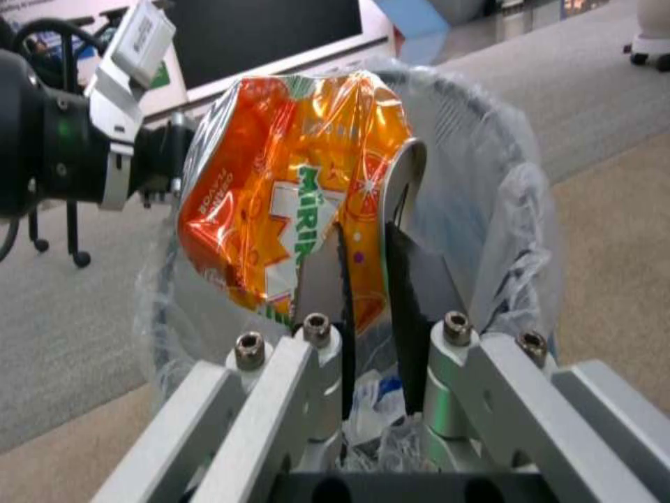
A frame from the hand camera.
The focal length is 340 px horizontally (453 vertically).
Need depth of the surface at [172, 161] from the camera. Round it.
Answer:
21 centimeters.
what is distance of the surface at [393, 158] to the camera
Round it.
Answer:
13 centimeters.
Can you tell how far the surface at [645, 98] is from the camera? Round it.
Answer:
135 centimeters.
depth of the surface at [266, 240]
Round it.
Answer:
14 centimeters.
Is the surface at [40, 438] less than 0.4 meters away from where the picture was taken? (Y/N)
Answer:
N.
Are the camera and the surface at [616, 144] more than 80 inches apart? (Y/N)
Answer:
N.
